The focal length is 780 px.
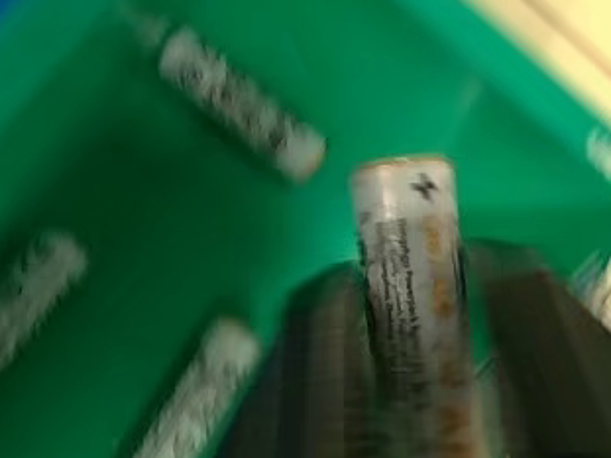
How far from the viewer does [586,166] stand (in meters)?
0.168

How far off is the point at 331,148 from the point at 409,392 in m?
0.115

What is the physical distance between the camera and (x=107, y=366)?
0.610 ft

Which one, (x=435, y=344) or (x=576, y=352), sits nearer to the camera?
(x=576, y=352)

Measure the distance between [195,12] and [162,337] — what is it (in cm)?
7.9

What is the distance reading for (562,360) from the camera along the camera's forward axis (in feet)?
0.238

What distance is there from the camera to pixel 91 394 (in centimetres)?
18.4

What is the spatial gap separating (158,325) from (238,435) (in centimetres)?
12.3

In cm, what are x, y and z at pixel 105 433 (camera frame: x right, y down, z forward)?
(-4.7, 4.8, 18.4)

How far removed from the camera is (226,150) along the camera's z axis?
20.3cm

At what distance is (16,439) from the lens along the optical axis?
17.7 centimetres

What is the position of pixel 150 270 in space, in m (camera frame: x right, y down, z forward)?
(-0.038, 0.010, 0.193)

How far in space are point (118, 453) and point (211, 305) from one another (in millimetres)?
42

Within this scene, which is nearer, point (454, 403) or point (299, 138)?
point (454, 403)

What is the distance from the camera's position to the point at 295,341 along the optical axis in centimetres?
8.4

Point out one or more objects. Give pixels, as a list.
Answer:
- green bin (10,132)

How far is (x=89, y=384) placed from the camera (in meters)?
0.184

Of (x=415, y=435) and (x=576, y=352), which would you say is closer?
(x=576, y=352)
